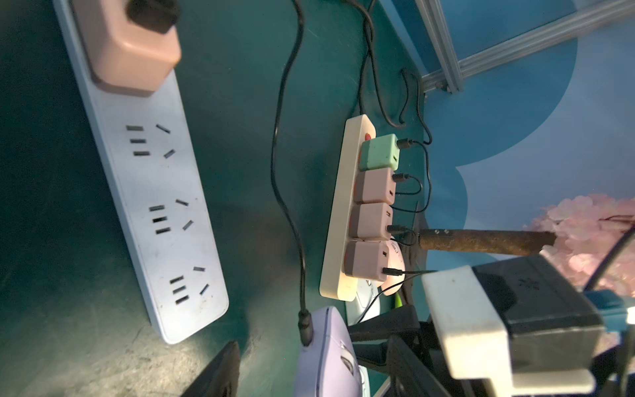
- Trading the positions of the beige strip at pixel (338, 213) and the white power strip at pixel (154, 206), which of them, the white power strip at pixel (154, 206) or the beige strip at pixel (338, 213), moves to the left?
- The beige strip
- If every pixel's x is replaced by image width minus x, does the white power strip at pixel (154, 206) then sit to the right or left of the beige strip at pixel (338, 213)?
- Right
